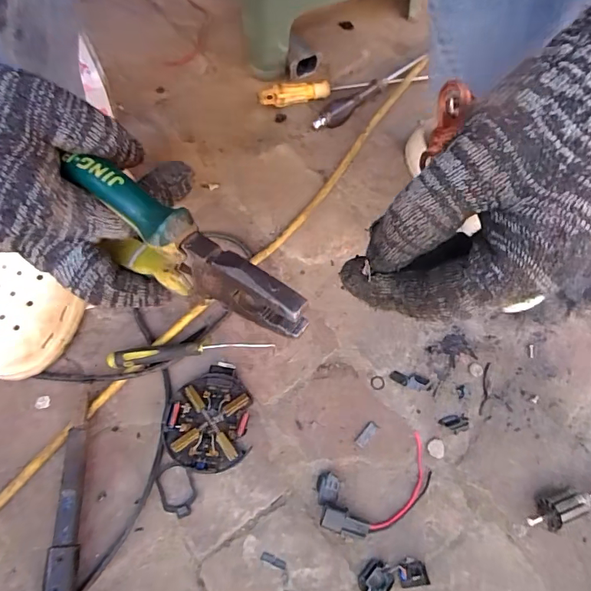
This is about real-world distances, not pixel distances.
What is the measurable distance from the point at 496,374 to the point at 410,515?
17.0 centimetres

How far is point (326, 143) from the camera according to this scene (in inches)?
23.05

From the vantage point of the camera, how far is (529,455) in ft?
1.410

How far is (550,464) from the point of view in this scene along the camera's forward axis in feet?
1.399

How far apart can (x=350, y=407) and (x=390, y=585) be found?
153mm

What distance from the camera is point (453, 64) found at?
1.218 feet

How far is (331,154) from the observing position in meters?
0.575

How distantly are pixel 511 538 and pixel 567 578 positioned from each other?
2.17 inches

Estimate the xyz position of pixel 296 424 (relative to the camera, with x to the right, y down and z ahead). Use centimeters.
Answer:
(0.1, 12.8, 43.2)

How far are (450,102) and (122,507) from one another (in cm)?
40.9

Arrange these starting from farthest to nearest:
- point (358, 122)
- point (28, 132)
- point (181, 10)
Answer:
1. point (181, 10)
2. point (358, 122)
3. point (28, 132)

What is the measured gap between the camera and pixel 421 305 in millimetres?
186

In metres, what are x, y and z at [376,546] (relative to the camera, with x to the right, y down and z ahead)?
(0.072, 0.223, 0.388)

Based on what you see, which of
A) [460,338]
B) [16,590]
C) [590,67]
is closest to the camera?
[590,67]

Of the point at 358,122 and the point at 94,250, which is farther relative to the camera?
the point at 358,122

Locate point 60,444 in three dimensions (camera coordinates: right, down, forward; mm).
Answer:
(-219, 139, 408)

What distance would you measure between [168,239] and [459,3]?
270 mm

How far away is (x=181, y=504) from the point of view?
0.392 m

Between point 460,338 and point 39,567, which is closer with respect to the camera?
point 39,567

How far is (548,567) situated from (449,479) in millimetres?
108

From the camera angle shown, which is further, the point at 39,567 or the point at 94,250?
the point at 39,567

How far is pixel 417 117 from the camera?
60.8cm

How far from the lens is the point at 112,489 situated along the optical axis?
40.0 centimetres
